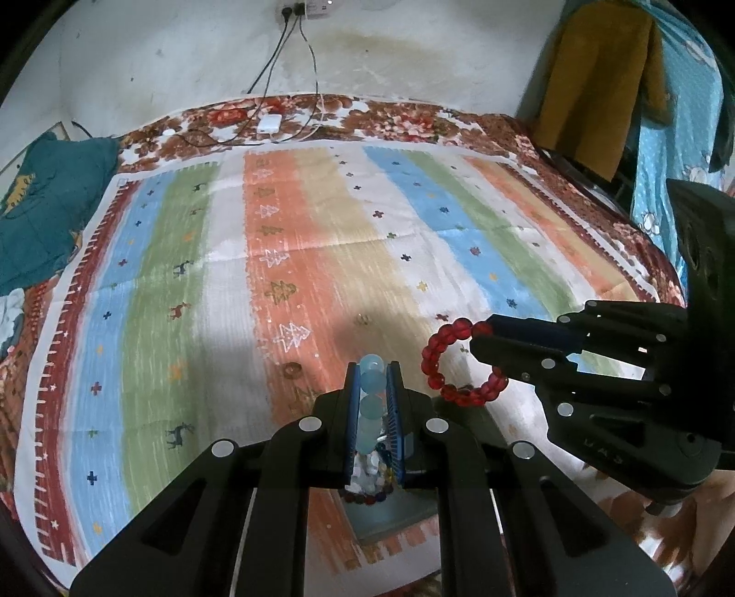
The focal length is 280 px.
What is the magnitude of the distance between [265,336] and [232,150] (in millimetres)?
594

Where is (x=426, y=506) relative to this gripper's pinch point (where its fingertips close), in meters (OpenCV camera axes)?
(0.050, 0.155, 0.080)

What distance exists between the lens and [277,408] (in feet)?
0.838

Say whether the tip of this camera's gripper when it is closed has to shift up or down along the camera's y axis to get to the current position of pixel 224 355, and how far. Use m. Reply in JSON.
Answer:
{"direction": "down", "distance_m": 0.023}

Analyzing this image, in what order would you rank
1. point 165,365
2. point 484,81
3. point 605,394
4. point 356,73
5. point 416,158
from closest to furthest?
point 605,394 < point 165,365 < point 416,158 < point 356,73 < point 484,81

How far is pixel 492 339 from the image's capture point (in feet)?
0.456

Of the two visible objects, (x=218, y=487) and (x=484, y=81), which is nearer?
(x=218, y=487)

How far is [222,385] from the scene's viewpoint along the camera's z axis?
0.842 ft

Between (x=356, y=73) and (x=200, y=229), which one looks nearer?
(x=200, y=229)

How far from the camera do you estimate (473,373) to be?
0.305m

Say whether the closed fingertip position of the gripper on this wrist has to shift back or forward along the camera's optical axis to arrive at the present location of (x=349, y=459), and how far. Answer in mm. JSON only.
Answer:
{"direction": "back", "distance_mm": 64}

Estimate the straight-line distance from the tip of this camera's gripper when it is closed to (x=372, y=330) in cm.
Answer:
20.6

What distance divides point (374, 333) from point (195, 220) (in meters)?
0.377

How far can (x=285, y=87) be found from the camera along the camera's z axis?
76.3 cm

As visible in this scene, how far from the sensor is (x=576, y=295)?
453mm

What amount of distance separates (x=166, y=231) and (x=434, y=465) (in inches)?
20.78

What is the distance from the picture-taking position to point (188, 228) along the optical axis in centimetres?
40.2

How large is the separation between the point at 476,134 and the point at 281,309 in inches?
41.50

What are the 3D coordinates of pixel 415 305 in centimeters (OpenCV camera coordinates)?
(5.7, 0.3, 37.3)

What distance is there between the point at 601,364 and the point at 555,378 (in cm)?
38.8

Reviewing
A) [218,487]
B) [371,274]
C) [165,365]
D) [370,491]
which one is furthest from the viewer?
[371,274]

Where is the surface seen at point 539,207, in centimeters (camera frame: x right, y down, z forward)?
(49.3, -28.3, 69.4)

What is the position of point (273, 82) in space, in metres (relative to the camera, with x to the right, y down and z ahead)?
(-0.354, -0.786, 0.732)

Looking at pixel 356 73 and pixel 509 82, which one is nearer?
pixel 356 73

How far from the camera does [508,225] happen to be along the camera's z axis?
56.5 cm

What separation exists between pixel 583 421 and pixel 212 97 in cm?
118.0

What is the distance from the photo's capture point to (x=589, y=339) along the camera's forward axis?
0.121m
